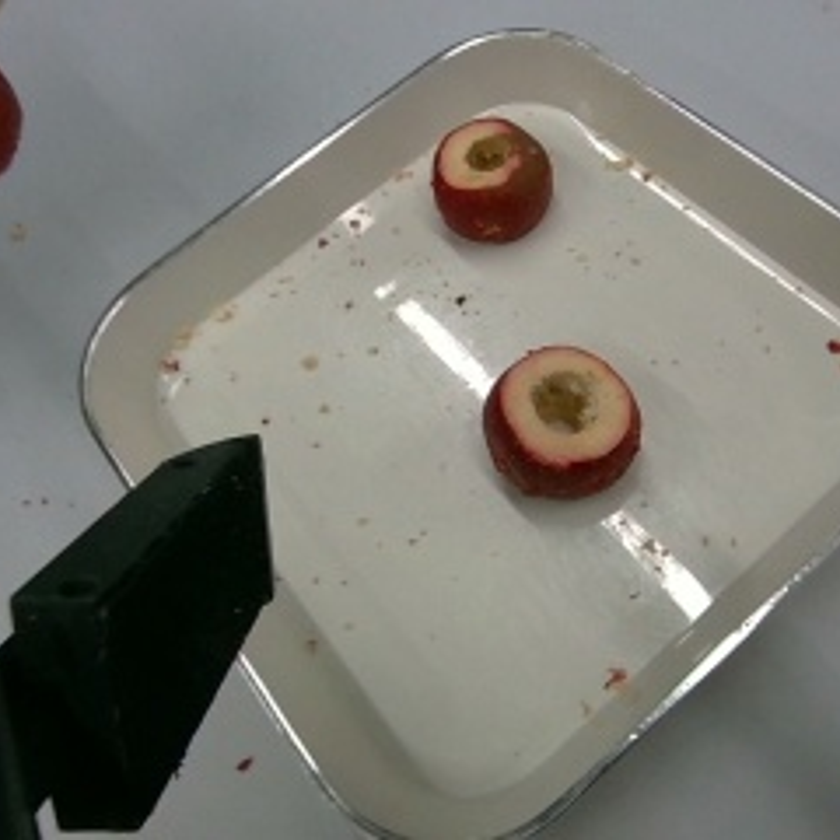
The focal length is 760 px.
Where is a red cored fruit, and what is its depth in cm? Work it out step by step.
Position in the image: (558, 418)
Edge pixels: (484, 421), (638, 421)
Apparent size = 638 - 484 = 154 px
True size ≈ 3.0 cm
Distance from the camera = focal length × true size / apparent size = 760 × 3.0 / 154 = 14.8 cm
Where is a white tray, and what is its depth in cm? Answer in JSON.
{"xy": [491, 624], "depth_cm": 15.2}
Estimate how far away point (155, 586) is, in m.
0.07
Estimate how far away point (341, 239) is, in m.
0.20
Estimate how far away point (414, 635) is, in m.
0.15
